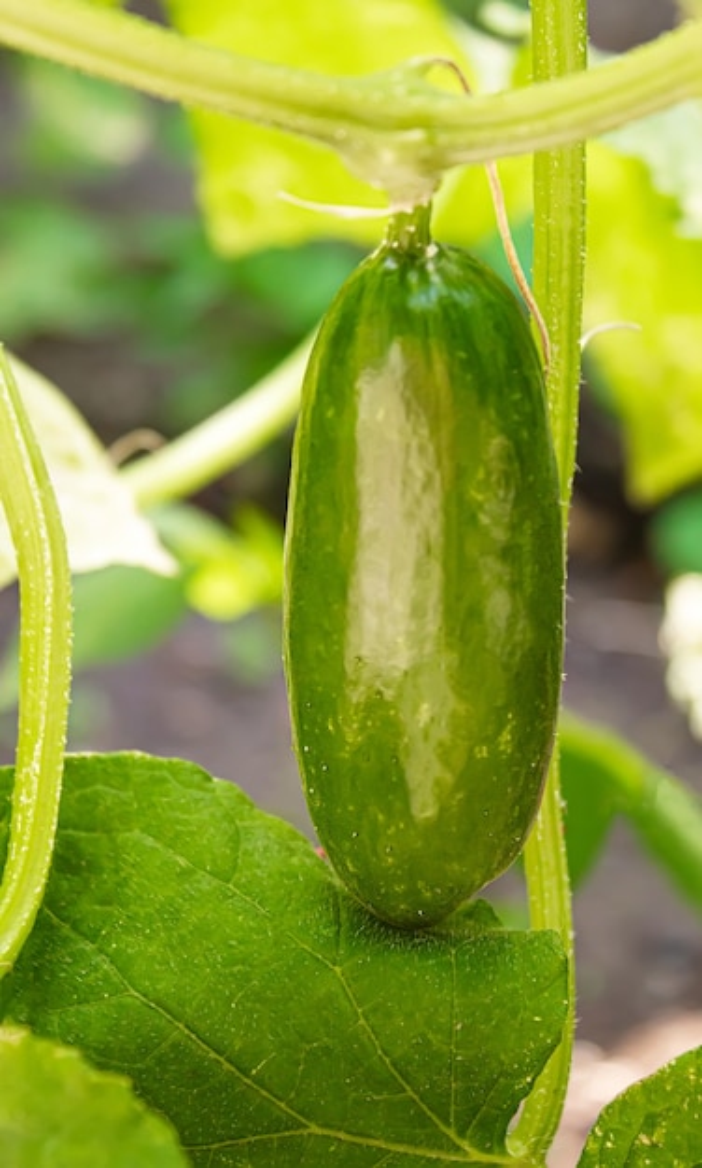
### Measure longest side of the ripening cucumber near (x=424, y=579). I need it in cm. Roughly is fine.
11 cm

### I'm wondering whether the ripening cucumber near (x=424, y=579) is less wide than 3 cm. Return a boolean.
false

### Depth reading at the ripening cucumber near (x=424, y=579), in cm? Roughly is fine.
43 cm

